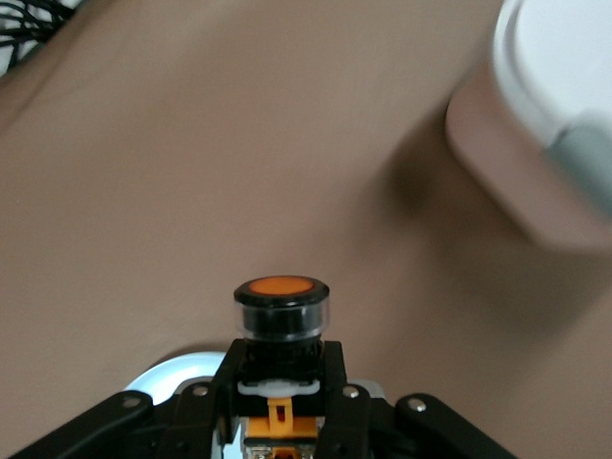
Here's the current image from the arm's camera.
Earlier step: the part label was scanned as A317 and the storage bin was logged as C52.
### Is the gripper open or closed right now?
The gripper is closed on the object between its fingers.

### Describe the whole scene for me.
A black gripper holds a push-button-like part with a round orange top over a plain tan surface. A blurry container with a pinkish body, a white top and a grey piece on its edge is at the upper right, and some dark wire-like strands show in the upper left corner. A pale, bright round object is partly hidden behind the gripper.

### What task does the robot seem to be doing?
Picking up or moving a small part

### how far is it the spot at (341, 247) to the box at (567, 109)
Report lengths in centimeters. Format: JSON
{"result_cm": 20.9}

### What depth would a depth sensor at the camera report for the box at (567, 109), in centimeters? Format: JSON
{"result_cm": 22.8}

### Determine whether the switch at (280, 303) is positioned at a distance of less than 6cm from the camera. Format: JSON
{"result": false}

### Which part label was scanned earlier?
A317

